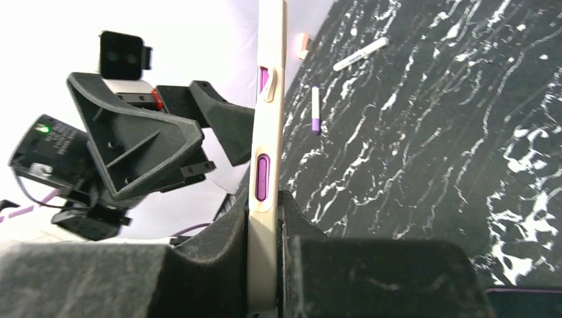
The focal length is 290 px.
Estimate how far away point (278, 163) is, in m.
0.114
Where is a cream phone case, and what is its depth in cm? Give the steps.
Pixel: (268, 120)
Edge pixels: (252, 155), (280, 156)
Size in the image = √((280 - 252)² + (156 - 155)²) = 28 px
Physical size ≈ 1.1 cm
Distance from the camera = focal length × physical size / size in the image = 290 × 1.1 / 28 = 11.4 cm
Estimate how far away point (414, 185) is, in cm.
31.7
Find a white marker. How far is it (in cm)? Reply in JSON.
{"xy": [381, 42], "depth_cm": 46.5}
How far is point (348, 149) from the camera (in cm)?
43.9
